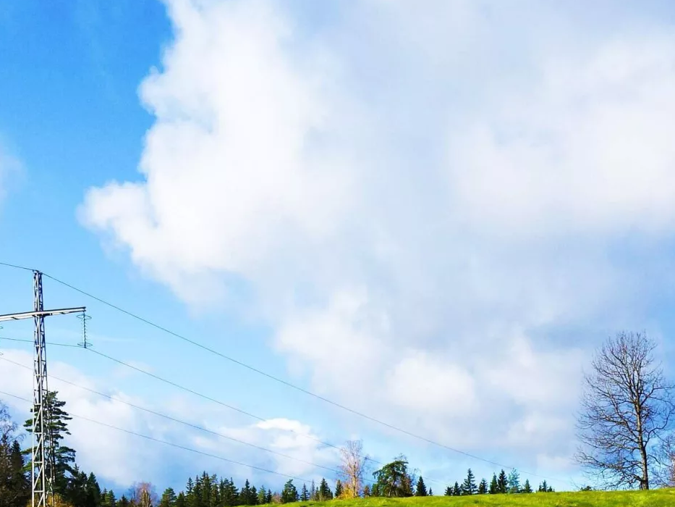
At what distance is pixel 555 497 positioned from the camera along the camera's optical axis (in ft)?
103

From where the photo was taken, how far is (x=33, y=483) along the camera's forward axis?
4103cm

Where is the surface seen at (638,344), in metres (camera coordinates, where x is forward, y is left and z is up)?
(57.30, -22.43, -6.78)

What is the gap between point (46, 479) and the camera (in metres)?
42.0

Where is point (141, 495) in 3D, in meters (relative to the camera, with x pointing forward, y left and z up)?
(75.01, 19.08, -23.51)

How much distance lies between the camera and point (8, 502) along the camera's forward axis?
69.3m

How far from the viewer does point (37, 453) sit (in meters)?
40.9

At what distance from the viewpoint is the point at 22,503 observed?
235 ft

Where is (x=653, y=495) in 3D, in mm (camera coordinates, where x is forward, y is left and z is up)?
(29005, -11980, -9172)

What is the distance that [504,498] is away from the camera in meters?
32.0

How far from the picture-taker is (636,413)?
56.0 metres

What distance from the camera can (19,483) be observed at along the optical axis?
7302cm
